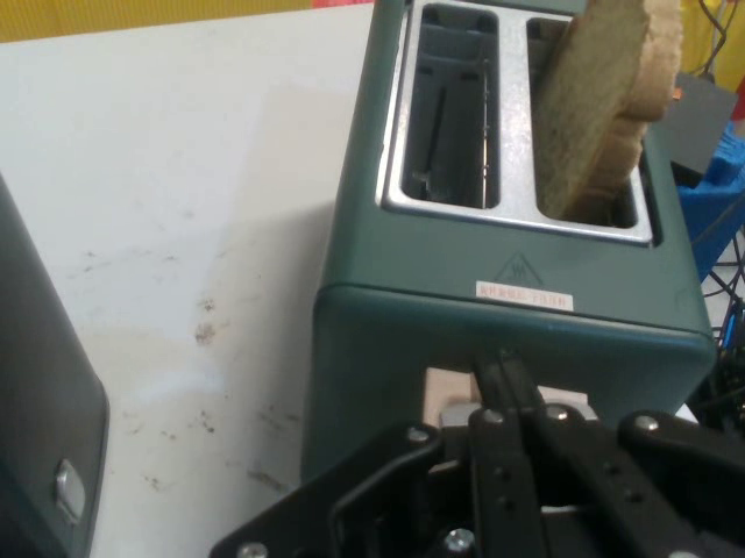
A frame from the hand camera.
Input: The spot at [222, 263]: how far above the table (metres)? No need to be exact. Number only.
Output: 0.00
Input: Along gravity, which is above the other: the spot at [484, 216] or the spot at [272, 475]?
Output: spot at [484, 216]
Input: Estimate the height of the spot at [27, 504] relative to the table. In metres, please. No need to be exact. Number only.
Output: 0.08
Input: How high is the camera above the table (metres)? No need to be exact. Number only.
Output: 0.32
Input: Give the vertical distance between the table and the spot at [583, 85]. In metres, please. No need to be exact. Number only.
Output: 0.16
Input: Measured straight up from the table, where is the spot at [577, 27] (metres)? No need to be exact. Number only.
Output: 0.16
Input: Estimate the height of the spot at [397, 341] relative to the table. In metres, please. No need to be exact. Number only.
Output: 0.14
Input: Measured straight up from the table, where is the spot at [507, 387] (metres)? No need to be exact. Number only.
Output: 0.19
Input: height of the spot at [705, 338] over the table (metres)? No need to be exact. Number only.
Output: 0.15
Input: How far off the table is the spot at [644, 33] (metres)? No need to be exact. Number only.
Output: 0.20
